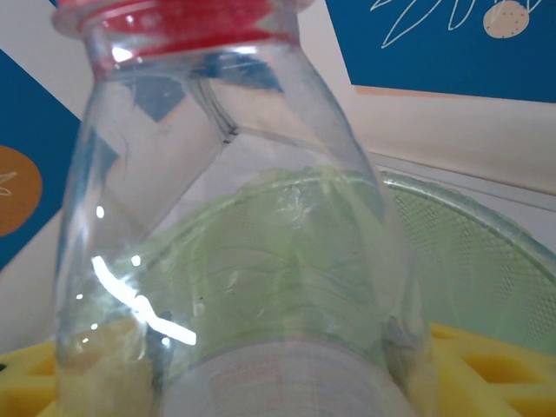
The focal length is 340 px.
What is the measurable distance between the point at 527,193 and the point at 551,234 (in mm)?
63

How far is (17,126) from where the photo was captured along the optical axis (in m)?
0.56

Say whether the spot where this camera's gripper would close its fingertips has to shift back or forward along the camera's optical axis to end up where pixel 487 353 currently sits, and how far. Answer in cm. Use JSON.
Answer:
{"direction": "back", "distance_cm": 2.4}

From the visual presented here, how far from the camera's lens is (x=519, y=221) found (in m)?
0.40

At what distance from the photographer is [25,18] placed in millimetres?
523

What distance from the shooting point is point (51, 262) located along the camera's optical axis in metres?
0.66

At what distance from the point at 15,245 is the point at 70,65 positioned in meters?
0.33

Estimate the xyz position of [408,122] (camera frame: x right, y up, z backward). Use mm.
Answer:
(184, 119, -473)

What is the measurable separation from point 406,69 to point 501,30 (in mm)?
110

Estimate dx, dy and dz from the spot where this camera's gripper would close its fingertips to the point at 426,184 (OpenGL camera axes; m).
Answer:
(0.071, 0.045, -0.070)

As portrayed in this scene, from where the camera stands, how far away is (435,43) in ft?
1.17

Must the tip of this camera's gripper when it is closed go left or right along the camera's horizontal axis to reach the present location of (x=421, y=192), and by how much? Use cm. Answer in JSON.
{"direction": "right", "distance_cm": 6.9}

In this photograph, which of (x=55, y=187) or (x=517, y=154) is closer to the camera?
(x=517, y=154)

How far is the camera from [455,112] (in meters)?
0.41

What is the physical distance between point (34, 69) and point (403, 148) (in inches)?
23.80

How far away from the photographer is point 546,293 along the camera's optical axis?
129mm

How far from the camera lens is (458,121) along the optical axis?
1.371 ft

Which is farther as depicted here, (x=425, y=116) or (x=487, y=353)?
(x=425, y=116)

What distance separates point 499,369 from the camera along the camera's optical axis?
2.69 inches

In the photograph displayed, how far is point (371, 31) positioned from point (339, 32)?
0.05 metres

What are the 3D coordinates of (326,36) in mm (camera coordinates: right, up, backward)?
(65, 224, -443)

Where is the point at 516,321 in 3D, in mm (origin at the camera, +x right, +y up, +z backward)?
(109, -51, -153)

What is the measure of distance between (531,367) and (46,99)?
70.5 cm

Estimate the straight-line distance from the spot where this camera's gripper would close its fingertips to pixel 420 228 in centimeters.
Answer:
11.7

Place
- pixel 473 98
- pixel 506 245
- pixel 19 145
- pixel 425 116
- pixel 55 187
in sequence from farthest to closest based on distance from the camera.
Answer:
pixel 55 187, pixel 19 145, pixel 425 116, pixel 473 98, pixel 506 245

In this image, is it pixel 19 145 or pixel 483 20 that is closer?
pixel 483 20

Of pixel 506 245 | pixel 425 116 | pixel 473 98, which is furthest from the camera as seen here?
pixel 425 116
